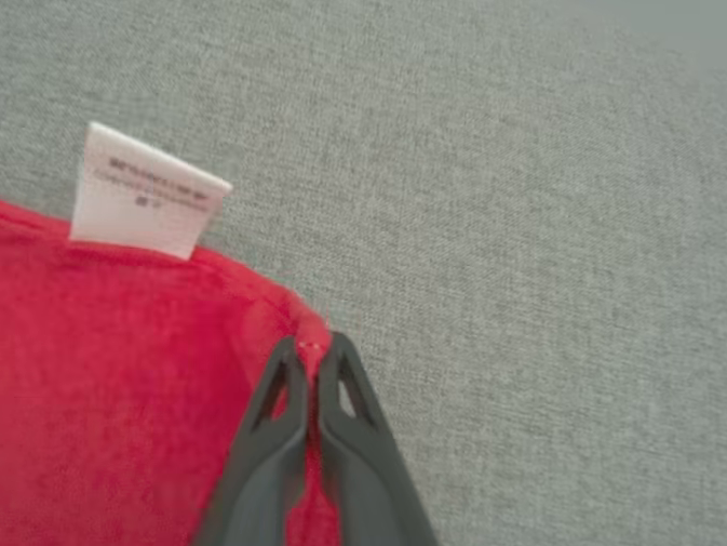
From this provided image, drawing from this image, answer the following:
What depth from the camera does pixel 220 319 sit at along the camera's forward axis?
12.1 cm

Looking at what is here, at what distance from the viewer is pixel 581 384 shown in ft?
0.51

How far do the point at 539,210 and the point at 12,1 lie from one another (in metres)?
0.17

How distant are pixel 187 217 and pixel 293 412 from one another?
0.05 m

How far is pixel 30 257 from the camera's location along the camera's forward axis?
11.2 centimetres

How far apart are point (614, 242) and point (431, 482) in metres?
0.10

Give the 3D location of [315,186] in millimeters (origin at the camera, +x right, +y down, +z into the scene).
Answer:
(-14, -24, 151)

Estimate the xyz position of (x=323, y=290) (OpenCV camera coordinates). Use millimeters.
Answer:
(-11, 4, 139)

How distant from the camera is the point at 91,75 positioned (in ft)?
0.46

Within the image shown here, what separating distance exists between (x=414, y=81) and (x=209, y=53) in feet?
0.22

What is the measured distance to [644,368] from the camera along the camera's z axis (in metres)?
0.17

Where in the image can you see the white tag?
(150, 191)

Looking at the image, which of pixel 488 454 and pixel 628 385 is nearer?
pixel 488 454

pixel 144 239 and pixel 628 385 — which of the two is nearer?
pixel 144 239

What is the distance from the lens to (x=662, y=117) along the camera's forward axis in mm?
218

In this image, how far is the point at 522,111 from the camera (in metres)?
0.19

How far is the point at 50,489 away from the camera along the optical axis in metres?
0.10

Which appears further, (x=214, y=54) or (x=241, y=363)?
(x=214, y=54)
